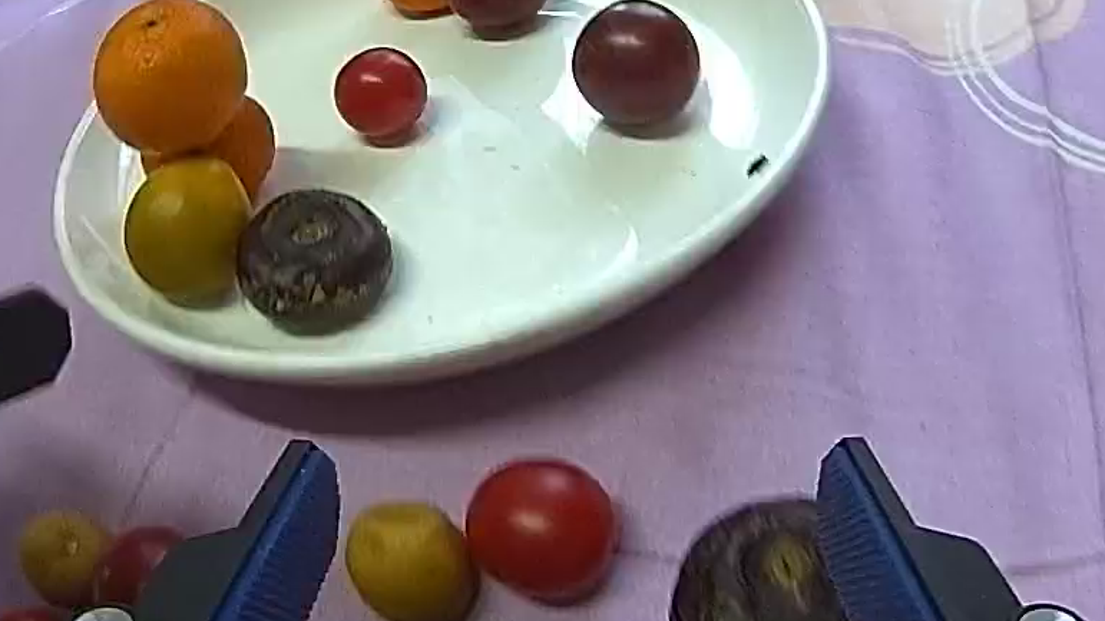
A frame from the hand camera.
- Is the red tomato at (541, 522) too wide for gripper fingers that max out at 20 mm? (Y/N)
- Y
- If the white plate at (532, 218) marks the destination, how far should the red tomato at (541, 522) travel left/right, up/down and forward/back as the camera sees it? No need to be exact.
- 6 mm to the left, 61 mm up and 88 mm forward
